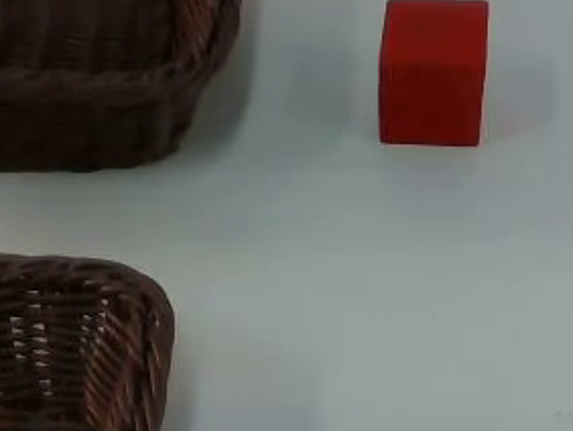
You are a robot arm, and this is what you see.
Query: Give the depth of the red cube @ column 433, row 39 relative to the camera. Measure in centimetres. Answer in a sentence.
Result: Looking through the camera, the red cube @ column 433, row 39 is about 57.0 centimetres away.
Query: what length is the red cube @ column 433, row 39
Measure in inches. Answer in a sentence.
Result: The true length of the red cube @ column 433, row 39, not its pixel size, is 2.6 inches.
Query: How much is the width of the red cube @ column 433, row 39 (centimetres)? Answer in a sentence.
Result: From the image, the width of the red cube @ column 433, row 39 is estimated at 4.7 centimetres.
